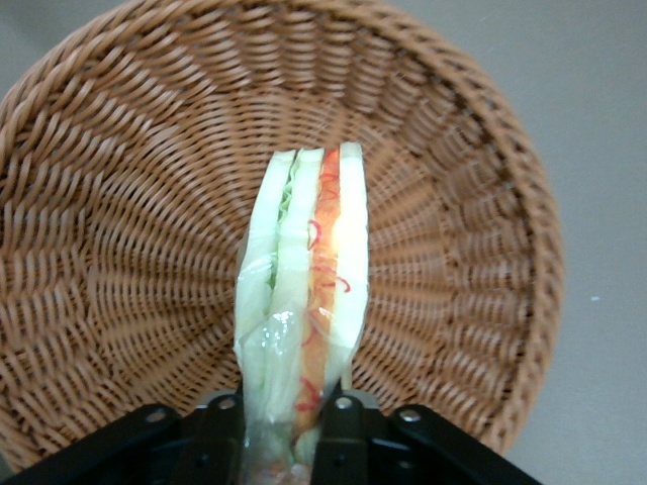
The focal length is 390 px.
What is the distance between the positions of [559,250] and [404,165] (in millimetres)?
93

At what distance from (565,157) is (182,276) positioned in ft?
0.826

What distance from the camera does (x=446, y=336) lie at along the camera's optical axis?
0.774ft

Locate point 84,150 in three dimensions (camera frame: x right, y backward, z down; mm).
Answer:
(-127, -204, -51)

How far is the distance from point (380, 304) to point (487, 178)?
0.092 meters

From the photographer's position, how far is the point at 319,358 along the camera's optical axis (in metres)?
0.131

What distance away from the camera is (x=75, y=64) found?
176 mm

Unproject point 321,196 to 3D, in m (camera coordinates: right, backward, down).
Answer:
(-0.002, -0.163, -0.021)

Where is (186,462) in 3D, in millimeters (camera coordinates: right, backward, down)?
(-31, -86, 48)

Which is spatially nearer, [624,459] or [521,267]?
[521,267]

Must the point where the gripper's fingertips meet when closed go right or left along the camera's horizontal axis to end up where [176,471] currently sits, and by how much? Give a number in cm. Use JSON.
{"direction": "left", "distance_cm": 2.0}

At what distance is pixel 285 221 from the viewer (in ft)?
0.510

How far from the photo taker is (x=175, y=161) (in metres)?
0.223

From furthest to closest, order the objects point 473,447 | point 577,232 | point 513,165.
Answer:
point 577,232 → point 513,165 → point 473,447

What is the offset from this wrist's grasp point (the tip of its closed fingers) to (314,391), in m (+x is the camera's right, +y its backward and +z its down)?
(0.008, 0.036, -0.006)

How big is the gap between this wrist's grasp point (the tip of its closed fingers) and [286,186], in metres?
0.079

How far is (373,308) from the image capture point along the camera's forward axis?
0.233 meters

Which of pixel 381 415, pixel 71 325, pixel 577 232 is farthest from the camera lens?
pixel 577 232

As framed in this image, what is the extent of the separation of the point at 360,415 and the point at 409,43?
16.4 centimetres

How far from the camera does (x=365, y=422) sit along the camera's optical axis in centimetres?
11.0

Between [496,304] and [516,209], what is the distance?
53mm

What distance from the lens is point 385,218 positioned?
0.757 feet

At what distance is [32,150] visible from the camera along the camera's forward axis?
188 millimetres

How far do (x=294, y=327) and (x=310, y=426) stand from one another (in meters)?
0.032

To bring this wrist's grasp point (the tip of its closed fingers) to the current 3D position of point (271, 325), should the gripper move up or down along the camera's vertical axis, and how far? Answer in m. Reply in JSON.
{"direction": "up", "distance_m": 0.026}

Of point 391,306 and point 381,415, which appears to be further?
point 391,306

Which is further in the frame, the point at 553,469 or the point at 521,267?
the point at 553,469
